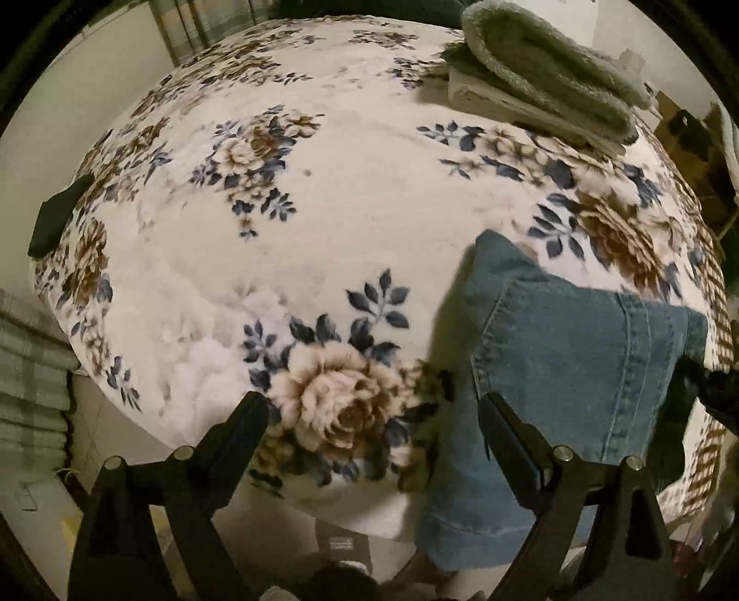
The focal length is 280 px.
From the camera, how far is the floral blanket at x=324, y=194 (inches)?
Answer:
About 10.6 in from the camera.
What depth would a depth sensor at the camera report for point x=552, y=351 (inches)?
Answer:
Maybe 7.0 in.
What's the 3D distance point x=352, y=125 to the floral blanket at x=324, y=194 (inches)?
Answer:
They're about 4.8 in apart.
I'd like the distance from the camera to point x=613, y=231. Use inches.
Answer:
That's 9.6 in.
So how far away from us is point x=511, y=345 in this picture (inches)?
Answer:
Roughly 7.1 in.
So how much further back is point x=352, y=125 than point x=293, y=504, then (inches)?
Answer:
Point x=352, y=125 is 4.4 in farther back.
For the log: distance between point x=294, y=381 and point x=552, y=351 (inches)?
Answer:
Just about 7.9 in.
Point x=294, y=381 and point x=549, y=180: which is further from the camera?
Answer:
I'd go with point x=549, y=180.
